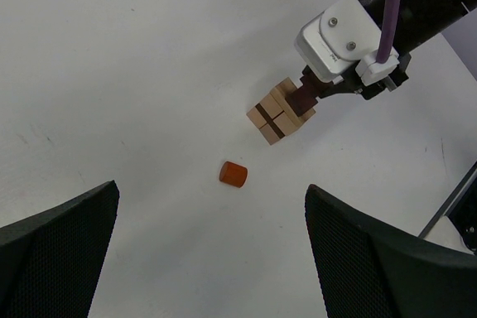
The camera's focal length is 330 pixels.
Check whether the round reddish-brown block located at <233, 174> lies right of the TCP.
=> yes
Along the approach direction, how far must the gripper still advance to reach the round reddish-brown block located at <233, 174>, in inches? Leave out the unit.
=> 6.7
